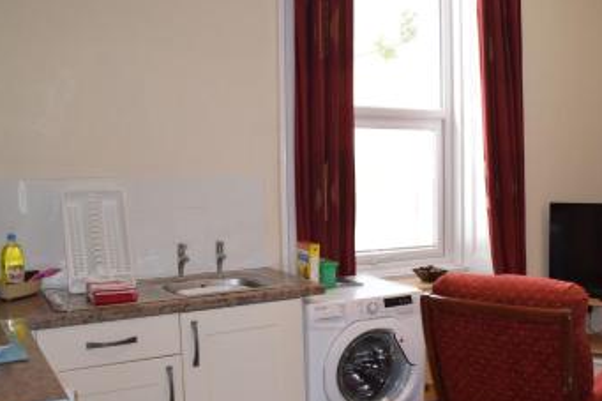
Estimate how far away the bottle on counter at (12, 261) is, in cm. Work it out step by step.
Edge pixels: (12, 233), (12, 283)
Physical span ≈ 18.7 cm
Span in the image = 283 - 233 = 50 px
Focal length ≈ 700 px
Depth = focal length · physical span / span in the image = 700 · 18.7 / 50 = 261.8 cm
